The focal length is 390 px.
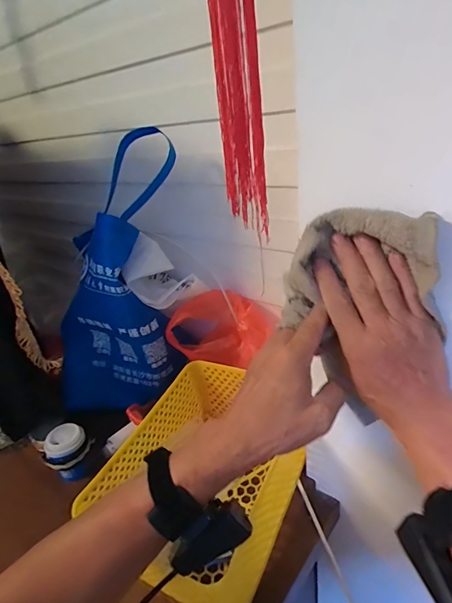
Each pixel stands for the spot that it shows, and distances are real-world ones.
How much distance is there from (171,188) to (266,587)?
60.7 cm

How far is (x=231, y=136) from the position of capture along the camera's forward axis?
39.2cm

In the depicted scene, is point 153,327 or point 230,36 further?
point 153,327

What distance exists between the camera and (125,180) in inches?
25.12

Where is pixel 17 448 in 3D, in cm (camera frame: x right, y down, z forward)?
(-38.0, 26.8, 71.6)

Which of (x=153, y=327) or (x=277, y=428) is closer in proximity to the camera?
(x=277, y=428)

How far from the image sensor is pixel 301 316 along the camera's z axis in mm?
380

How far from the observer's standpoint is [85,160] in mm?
958

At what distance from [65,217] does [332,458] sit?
3.188ft

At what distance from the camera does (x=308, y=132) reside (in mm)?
392

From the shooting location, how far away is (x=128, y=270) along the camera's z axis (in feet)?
2.040

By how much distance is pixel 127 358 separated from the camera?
70.3 cm

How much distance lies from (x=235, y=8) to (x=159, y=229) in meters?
0.414

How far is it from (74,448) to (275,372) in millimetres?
425

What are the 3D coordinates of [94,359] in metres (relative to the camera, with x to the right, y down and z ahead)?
(-0.248, 0.110, 0.742)

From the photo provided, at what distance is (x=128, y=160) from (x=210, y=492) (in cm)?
50.2

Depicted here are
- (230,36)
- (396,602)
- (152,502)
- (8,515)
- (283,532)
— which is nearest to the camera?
(152,502)

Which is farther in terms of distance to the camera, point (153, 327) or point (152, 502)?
point (153, 327)

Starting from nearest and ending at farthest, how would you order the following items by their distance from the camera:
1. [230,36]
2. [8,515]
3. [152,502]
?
[152,502]
[230,36]
[8,515]

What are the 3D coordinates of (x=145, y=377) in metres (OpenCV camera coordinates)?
(-0.145, 0.138, 0.710)

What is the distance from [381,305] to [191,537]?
0.253m

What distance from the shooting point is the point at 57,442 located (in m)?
0.612

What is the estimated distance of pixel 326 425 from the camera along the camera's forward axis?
1.060ft
